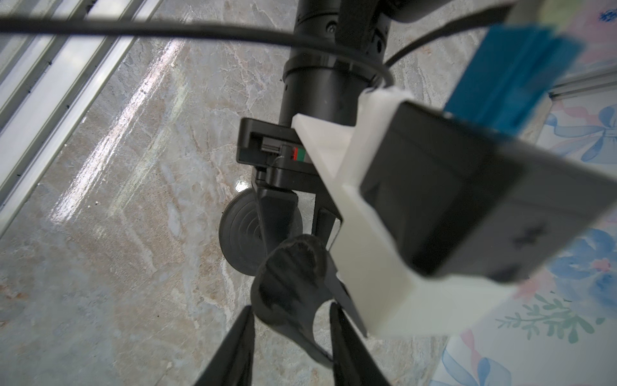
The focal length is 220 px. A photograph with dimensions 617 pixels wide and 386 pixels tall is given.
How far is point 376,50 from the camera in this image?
4.57 inches

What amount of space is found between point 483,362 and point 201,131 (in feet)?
2.158

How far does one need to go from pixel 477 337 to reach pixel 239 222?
56.2 cm

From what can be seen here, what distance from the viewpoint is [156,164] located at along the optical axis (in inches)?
9.74

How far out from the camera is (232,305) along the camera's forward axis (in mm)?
297

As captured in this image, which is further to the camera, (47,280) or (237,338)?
(47,280)

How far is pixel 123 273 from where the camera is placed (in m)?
0.247

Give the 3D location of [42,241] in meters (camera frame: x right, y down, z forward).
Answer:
(-0.256, 0.045, 0.219)

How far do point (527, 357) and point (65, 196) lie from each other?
0.746m

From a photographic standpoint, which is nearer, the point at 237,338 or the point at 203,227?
the point at 237,338

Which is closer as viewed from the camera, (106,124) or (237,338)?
(237,338)

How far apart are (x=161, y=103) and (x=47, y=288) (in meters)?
0.216

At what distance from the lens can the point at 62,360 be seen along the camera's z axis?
9.28 inches

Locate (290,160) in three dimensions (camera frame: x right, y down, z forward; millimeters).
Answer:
(-2, -16, 114)

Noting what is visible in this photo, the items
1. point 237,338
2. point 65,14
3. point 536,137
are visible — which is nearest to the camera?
point 237,338

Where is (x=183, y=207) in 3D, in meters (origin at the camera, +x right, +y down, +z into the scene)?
(-0.135, 0.016, 0.262)

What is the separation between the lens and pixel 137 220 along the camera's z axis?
0.808ft

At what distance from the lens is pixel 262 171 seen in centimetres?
12.5

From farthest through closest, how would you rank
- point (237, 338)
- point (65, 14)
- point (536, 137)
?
point (536, 137), point (65, 14), point (237, 338)

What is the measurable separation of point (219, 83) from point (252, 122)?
19.4cm

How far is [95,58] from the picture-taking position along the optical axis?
0.219 m

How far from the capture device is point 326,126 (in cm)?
10.8

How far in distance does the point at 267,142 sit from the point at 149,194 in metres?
0.205
